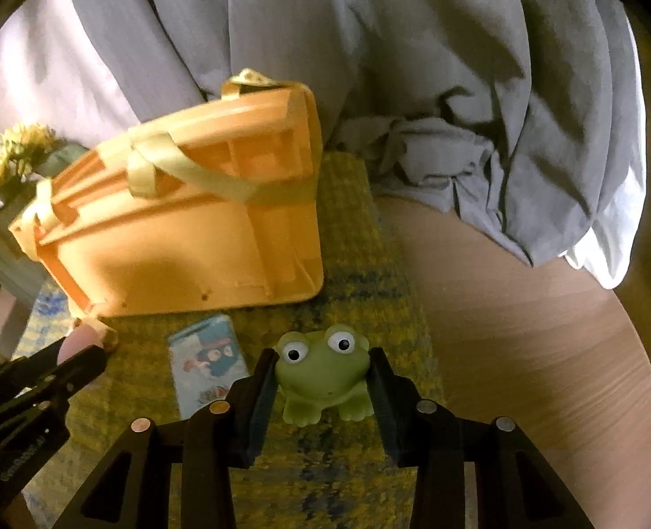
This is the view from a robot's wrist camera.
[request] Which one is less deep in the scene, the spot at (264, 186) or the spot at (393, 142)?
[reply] The spot at (264, 186)
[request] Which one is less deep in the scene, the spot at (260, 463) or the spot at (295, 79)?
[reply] The spot at (260, 463)
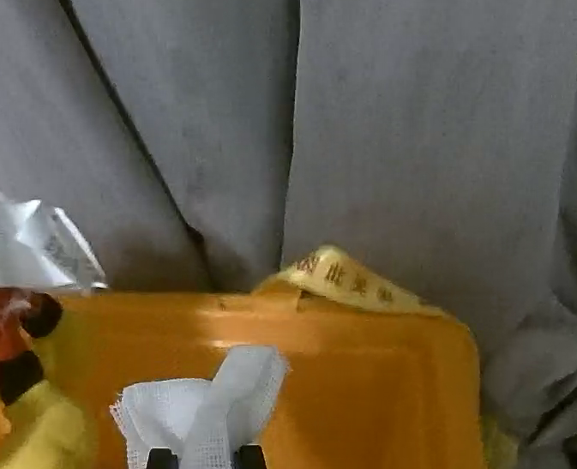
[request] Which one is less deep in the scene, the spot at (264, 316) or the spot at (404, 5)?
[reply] The spot at (404, 5)
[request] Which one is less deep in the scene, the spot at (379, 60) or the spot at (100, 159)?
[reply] The spot at (379, 60)
